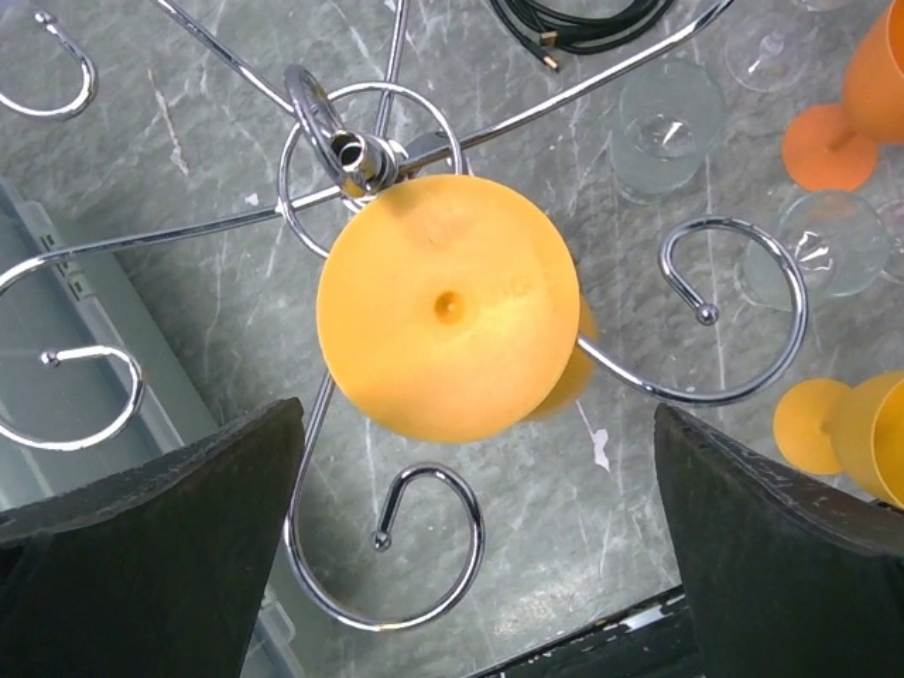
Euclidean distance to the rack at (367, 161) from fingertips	0.075 m
